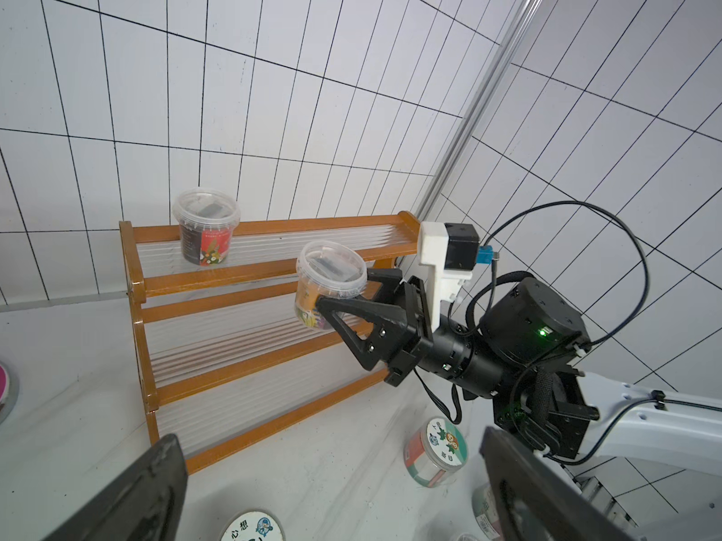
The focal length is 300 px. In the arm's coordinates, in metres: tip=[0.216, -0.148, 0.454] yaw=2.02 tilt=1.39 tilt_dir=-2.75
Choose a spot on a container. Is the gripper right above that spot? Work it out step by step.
Container: at (331, 276)
Spot straight below the gripper: below the picture
Error right in the picture ≈ 0.028 m
Error up in the picture ≈ 0.174 m
Picture right, in the arm's axes = (cos(yaw), sin(yaw)) = (cos(2.02), sin(2.02)) = (-0.434, 0.901)
Picture up, in the arm's axes = (-sin(yaw), cos(yaw)) = (-0.901, -0.434)
Move = error right × picture right + error up × picture up = 0.028 × (-0.434, 0.901) + 0.174 × (-0.901, -0.434) = (-0.169, -0.050) m
Target = tip + move = (0.216, -0.148) + (-0.169, -0.050) = (0.047, -0.198) m
Distance to move = √((-0.169)² + (-0.050)²) = 0.176 m
Lined up (within 0.02 m)? 0.176 ≥ 0.02, so no
